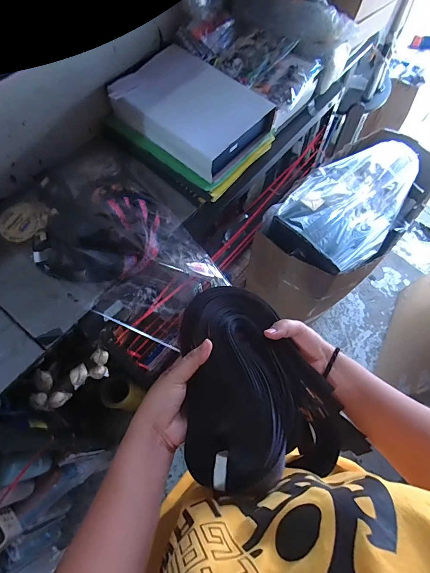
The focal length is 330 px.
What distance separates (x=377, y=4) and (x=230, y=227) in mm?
664

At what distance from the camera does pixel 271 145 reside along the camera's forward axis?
780 millimetres

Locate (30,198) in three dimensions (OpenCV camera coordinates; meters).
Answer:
(-0.385, -0.184, 0.695)

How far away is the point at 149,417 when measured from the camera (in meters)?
0.36

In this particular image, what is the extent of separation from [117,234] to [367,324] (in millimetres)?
1190

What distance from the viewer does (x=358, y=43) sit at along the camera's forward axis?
0.91 m

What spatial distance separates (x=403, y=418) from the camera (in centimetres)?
38.4

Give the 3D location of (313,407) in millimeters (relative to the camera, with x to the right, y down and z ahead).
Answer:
(116, 143, 393)

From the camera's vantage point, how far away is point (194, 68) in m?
0.75

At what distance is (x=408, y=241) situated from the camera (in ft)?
5.18

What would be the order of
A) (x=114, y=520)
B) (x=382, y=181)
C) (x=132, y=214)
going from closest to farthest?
(x=114, y=520), (x=132, y=214), (x=382, y=181)

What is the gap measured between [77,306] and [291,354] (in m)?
0.39

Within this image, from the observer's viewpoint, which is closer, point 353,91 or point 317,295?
point 317,295

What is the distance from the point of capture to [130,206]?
0.62 metres

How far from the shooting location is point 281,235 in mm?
881

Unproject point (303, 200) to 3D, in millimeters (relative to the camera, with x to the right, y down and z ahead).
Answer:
(234, -229, 883)

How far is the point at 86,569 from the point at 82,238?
469mm

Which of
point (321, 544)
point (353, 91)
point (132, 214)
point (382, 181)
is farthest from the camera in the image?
point (353, 91)

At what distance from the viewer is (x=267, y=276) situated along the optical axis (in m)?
1.02

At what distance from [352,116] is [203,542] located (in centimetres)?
134.4

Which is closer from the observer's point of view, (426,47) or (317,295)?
(317,295)

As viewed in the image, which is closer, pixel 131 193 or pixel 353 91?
pixel 131 193

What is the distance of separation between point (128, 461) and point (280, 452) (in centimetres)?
15.3
